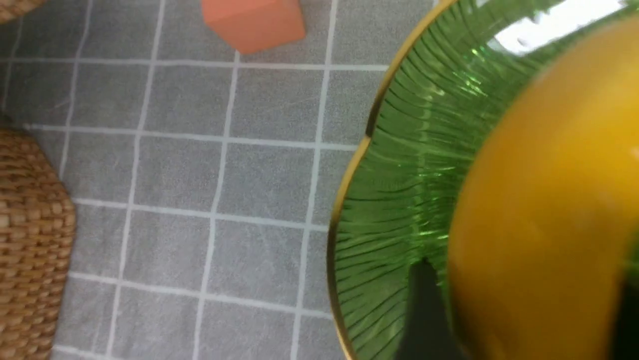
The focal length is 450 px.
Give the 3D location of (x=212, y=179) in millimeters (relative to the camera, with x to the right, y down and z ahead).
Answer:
(-62, -5, 244)

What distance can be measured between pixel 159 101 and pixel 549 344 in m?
0.230

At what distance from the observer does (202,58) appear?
0.839 feet

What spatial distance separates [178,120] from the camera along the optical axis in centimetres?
25.4

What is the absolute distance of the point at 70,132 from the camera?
0.273 meters

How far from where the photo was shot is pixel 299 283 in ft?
0.732

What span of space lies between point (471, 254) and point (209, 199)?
165 millimetres

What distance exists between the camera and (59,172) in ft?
0.884

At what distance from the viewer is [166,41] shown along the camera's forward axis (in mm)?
264

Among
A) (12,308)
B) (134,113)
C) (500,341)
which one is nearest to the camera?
(500,341)

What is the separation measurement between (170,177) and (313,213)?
8.5 centimetres

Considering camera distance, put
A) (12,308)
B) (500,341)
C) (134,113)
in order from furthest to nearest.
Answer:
1. (134,113)
2. (12,308)
3. (500,341)

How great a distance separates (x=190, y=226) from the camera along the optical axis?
243mm

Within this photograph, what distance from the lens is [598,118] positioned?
10.6cm

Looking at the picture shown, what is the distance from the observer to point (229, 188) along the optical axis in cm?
24.0

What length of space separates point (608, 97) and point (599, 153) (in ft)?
0.045

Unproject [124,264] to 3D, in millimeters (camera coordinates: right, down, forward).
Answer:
(-113, 42, 251)

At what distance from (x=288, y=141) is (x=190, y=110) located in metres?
0.062

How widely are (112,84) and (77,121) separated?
0.031 m

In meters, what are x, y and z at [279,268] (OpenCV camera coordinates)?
(-0.025, 0.040, 0.227)

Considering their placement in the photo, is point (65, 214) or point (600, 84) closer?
point (600, 84)

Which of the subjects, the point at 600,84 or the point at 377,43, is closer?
the point at 600,84

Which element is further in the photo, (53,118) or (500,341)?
(53,118)
